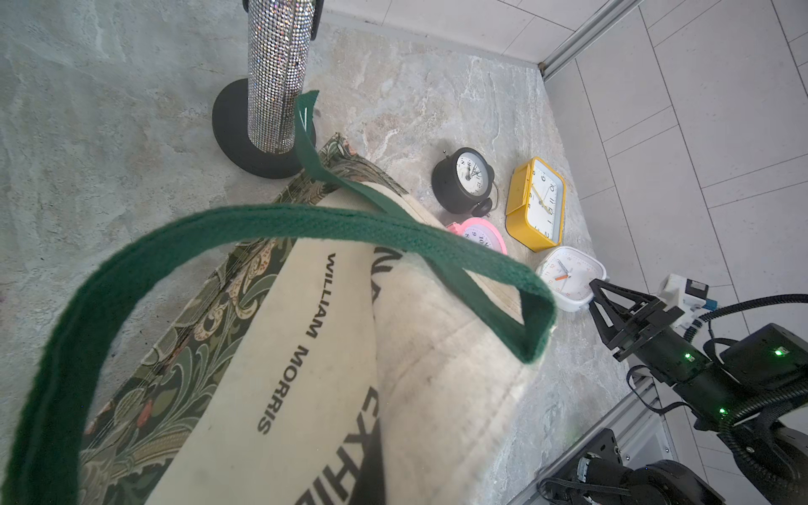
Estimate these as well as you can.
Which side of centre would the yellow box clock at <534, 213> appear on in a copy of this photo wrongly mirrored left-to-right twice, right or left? right
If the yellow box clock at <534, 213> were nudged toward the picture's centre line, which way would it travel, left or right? left
